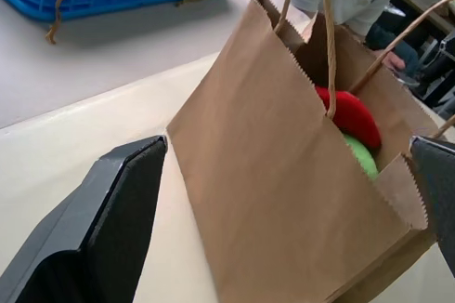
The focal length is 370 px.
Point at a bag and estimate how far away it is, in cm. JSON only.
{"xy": [306, 238], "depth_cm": 18.6}
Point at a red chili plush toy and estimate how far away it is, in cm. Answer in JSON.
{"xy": [354, 119], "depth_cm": 24.7}
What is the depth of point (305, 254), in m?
0.186
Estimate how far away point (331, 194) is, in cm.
17.5
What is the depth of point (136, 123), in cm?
32.6
